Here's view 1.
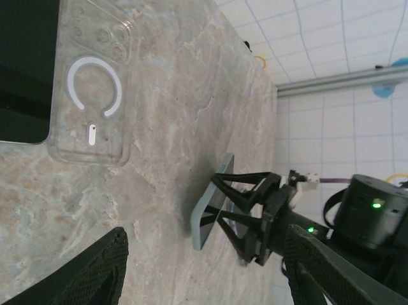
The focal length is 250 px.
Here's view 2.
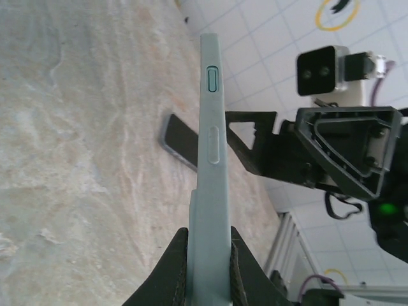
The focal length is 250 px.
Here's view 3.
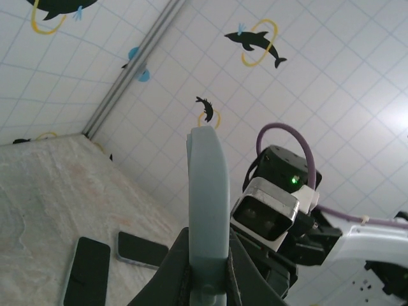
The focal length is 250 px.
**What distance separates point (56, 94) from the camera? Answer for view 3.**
Approximately 60.7 centimeters.

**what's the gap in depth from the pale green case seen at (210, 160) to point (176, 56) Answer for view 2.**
Approximately 44.7 centimeters.

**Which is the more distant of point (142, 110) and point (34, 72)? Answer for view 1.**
Point (142, 110).

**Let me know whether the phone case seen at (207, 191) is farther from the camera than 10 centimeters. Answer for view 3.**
No.

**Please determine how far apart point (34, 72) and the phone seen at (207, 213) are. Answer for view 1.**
Approximately 23.5 centimeters.

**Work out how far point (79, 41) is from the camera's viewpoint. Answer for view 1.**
Approximately 22.2 centimeters.

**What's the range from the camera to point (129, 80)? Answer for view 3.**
Approximately 79.2 centimeters.

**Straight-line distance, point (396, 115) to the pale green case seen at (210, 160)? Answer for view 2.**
Approximately 15.3 centimeters.

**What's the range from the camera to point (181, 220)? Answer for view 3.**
Approximately 86.9 centimeters.

